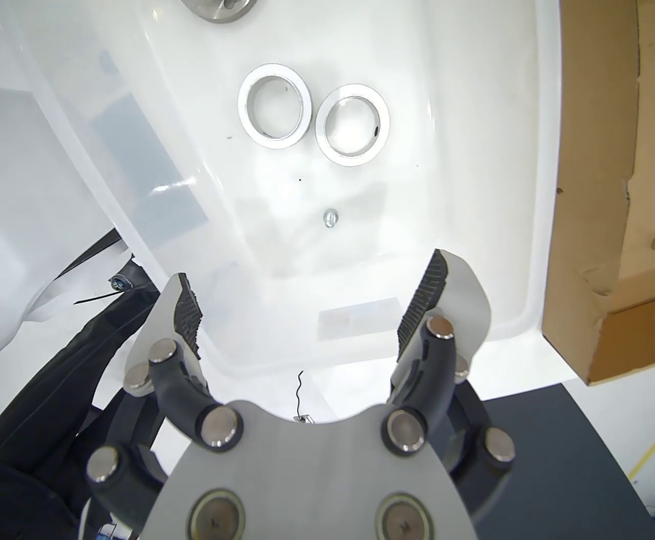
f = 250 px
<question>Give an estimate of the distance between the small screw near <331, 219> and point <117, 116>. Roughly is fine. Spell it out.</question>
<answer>Eighteen centimetres</answer>
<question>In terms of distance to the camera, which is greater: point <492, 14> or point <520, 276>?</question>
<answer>Point <520, 276></answer>
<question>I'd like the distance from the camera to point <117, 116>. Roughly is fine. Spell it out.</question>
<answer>Eighteen centimetres</answer>
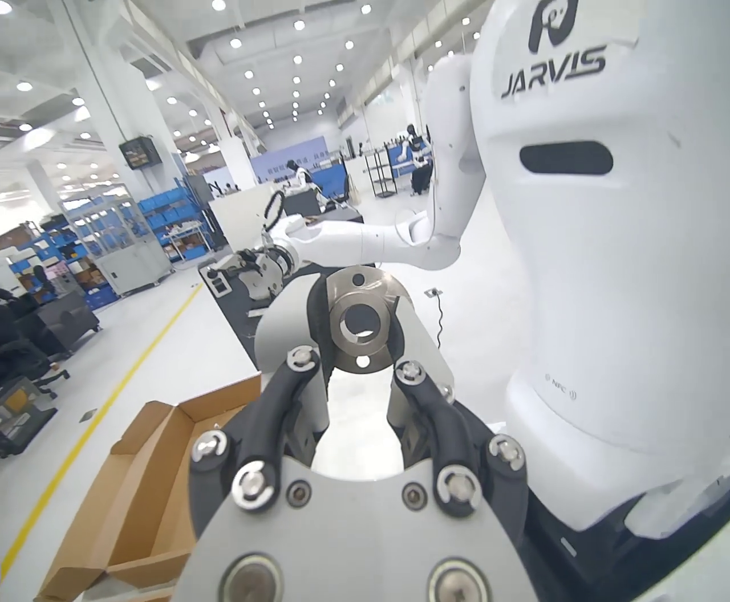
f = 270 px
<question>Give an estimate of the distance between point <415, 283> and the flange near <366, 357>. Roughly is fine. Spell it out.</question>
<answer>Two hundred forty-one centimetres</answer>
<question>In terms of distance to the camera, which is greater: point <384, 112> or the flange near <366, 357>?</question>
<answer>Point <384, 112></answer>
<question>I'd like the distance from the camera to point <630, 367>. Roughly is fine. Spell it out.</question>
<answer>Twenty-one centimetres</answer>
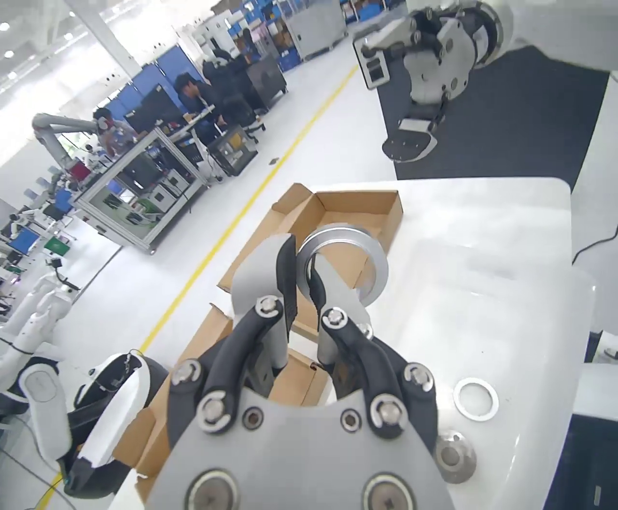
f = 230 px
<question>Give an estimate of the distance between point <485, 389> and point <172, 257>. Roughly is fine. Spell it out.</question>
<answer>Two hundred seventy-five centimetres</answer>
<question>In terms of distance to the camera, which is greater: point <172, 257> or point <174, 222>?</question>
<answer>Point <174, 222></answer>
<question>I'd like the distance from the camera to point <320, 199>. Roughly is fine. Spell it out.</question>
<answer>Sixty centimetres</answer>
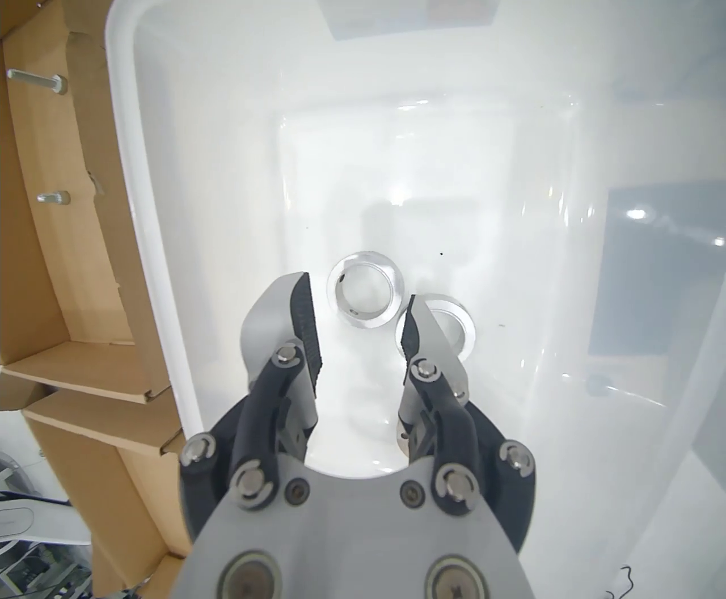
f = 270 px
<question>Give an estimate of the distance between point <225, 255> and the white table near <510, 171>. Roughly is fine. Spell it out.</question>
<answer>Twenty centimetres</answer>
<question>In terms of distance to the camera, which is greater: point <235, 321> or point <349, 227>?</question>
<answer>Point <235, 321></answer>
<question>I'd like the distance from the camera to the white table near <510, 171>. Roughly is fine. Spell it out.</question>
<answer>Fifteen centimetres</answer>
